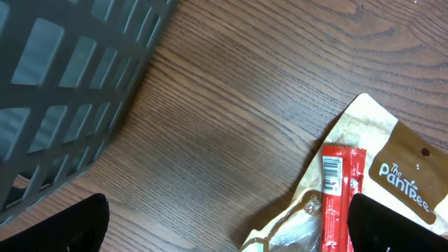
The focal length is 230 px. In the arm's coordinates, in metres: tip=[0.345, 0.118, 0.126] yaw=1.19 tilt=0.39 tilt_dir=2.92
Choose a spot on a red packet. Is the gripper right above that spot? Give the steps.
Red packet: at (336, 203)
Where the gripper would land: (232, 151)
Gap right in the image ≈ 0.091 m
Gap up in the image ≈ -0.038 m
Image right, in the arm's axes = (cos(yaw), sin(yaw)) = (cos(1.19), sin(1.19)) = (0.372, 0.928)
Image up, in the arm's axes = (-sin(yaw), cos(yaw)) = (-0.928, 0.372)
Move = gap right · image right + gap up · image up = 0.091 · (0.372, 0.928) + (-0.038) · (-0.928, 0.372) = (0.069, 0.070) m
Goal = tip + move = (0.345, 0.118) + (0.069, 0.070) = (0.414, 0.188) m
Length of the move = √(0.069² + 0.070²) = 0.098 m
Lined up (within 0.02 m)? 0.098 ≥ 0.02, so no
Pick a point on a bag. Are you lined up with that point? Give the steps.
Bag: at (392, 161)
Where the gripper would land: (232, 151)
Gap right in the image ≈ 0.143 m
Gap up in the image ≈ -0.002 m
Image right, in the arm's axes = (cos(yaw), sin(yaw)) = (cos(1.19), sin(1.19)) = (0.372, 0.928)
Image up, in the arm's axes = (-sin(yaw), cos(yaw)) = (-0.928, 0.372)
Move = gap right · image right + gap up · image up = 0.143 · (0.372, 0.928) + (-0.002) · (-0.928, 0.372) = (0.055, 0.132) m
Goal = tip + move = (0.345, 0.118) + (0.055, 0.132) = (0.400, 0.250) m
Length of the move = √(0.055² + 0.132²) = 0.143 m
Lined up (within 0.02 m)? 0.143 ≥ 0.02, so no
